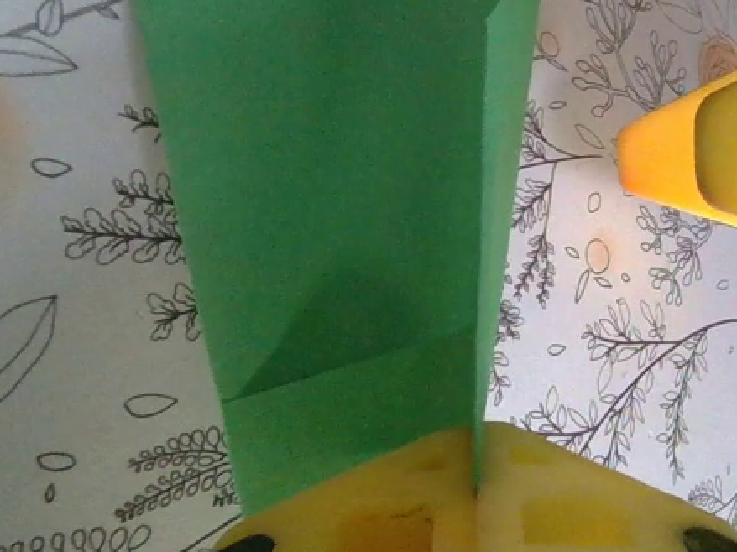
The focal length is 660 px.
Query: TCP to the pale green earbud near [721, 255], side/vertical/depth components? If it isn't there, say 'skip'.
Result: skip
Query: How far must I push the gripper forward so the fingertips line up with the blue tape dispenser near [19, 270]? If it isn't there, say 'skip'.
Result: skip
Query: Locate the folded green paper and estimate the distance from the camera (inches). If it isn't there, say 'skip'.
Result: [326, 118], 4.6 in
